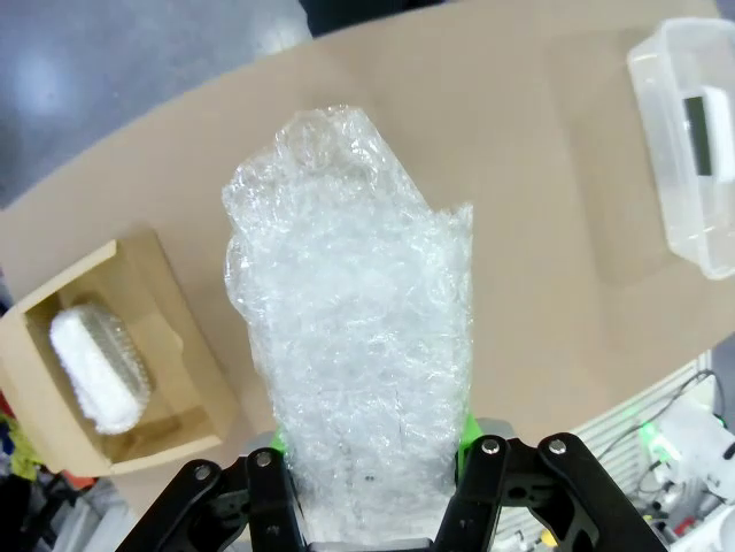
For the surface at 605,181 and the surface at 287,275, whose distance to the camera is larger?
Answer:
The surface at 605,181
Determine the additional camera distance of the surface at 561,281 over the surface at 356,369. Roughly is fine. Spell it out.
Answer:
Fifteen inches
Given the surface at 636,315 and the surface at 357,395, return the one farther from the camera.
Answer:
The surface at 636,315
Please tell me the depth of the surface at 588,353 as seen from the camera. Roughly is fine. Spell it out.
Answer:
Twenty inches
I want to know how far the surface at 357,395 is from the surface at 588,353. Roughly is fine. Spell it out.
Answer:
Twenty inches
